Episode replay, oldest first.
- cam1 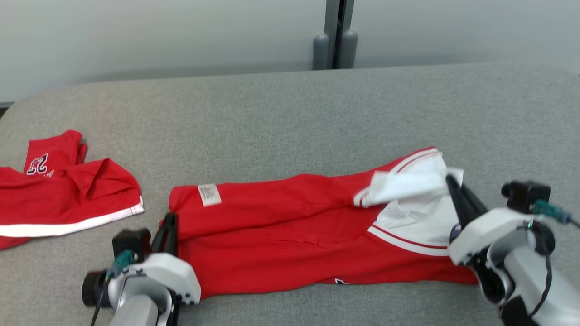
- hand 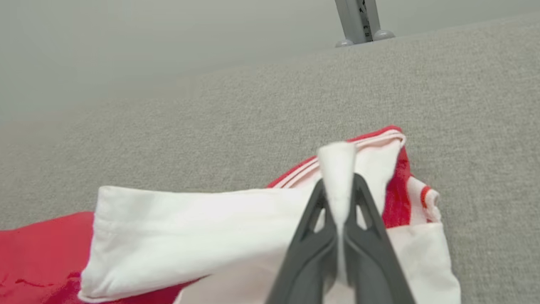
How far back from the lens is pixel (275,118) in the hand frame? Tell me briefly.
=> Depth: 27.8 centimetres.
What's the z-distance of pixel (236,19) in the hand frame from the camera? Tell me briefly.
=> Depth: 65.3 centimetres.
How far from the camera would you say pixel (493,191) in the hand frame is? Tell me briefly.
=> Maybe 15.9 centimetres.
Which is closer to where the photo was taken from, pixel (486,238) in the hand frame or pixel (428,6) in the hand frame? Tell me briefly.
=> Pixel (486,238) in the hand frame.
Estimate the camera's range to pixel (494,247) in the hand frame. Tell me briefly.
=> Somewhere near 14.0 centimetres.
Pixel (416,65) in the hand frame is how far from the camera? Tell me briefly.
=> Looks like 27.1 centimetres.
